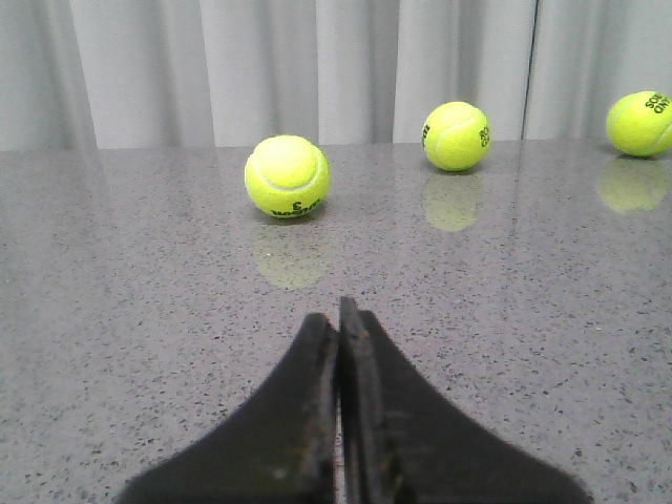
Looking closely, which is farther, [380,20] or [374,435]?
[380,20]

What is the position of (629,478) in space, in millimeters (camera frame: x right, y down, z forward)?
(101, 86, 179)

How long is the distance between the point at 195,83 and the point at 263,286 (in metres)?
0.401

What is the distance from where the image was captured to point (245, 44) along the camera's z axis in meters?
0.607

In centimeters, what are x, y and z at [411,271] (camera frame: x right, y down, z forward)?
(4.7, 2.7, 32.6)

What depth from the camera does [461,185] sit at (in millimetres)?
478

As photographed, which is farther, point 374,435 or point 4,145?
point 4,145

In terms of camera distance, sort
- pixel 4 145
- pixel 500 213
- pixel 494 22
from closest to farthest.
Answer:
pixel 500 213
pixel 494 22
pixel 4 145

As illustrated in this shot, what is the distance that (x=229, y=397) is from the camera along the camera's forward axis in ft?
0.737

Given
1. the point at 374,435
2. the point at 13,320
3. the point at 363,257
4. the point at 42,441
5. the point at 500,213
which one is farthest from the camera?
the point at 500,213

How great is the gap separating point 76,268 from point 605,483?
322 mm

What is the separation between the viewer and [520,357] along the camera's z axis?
0.242 m

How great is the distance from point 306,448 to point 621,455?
0.173m

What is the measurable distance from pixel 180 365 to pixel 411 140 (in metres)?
0.461

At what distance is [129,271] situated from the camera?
341 mm

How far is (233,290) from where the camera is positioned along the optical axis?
312 millimetres

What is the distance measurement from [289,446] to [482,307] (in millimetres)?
236

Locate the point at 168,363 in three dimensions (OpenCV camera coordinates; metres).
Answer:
(-0.081, 0.065, 0.249)

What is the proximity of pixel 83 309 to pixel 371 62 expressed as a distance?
0.438m

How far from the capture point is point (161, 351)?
0.846 feet

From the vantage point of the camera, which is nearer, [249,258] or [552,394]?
[552,394]

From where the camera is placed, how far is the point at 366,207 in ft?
1.419

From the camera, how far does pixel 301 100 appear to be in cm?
63.8
